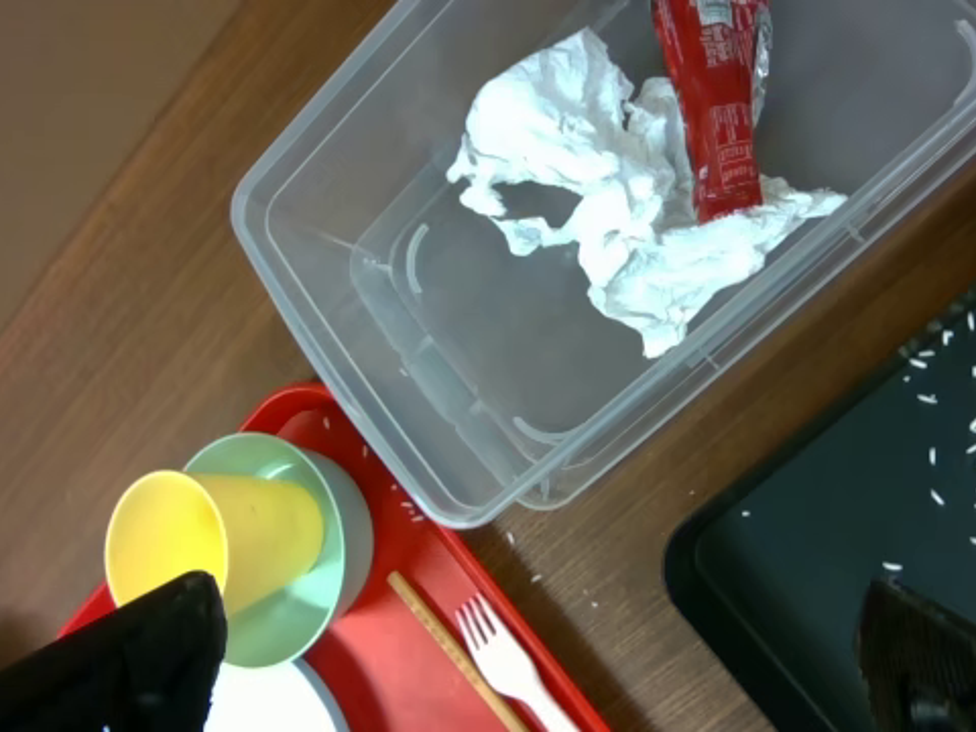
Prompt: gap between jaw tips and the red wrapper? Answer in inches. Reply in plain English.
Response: Approximately 11.3 inches.

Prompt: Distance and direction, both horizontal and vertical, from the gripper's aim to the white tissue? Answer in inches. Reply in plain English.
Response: Slide 0.1 inches right and 1.7 inches up.

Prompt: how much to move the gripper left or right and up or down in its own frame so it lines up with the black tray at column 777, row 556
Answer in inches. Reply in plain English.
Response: It's 4.2 inches right and 5.1 inches down in the gripper's frame.

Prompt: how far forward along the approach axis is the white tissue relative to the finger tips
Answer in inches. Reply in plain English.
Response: Something like 9.0 inches.

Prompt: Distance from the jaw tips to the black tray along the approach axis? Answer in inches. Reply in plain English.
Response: Close to 6.4 inches.

